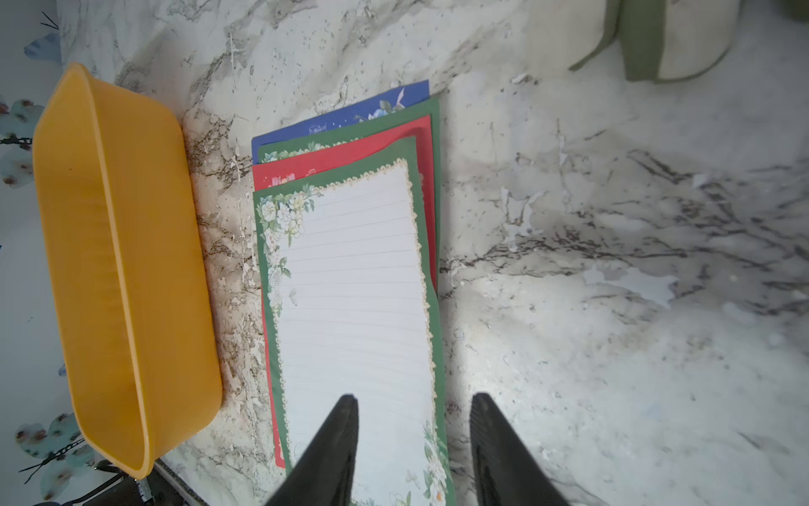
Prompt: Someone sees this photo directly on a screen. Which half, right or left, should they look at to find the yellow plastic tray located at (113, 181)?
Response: left

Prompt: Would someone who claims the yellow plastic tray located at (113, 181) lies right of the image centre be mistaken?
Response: yes

